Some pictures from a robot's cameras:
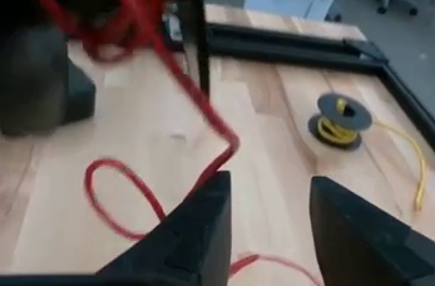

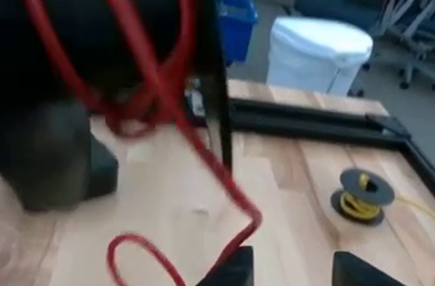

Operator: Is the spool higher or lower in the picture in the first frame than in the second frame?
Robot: higher
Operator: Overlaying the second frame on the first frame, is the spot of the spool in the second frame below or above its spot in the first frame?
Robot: below
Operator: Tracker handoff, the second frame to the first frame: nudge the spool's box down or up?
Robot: up
